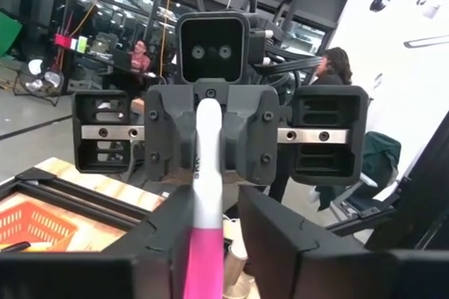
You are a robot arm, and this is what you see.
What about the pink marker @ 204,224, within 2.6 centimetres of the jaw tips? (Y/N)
Y
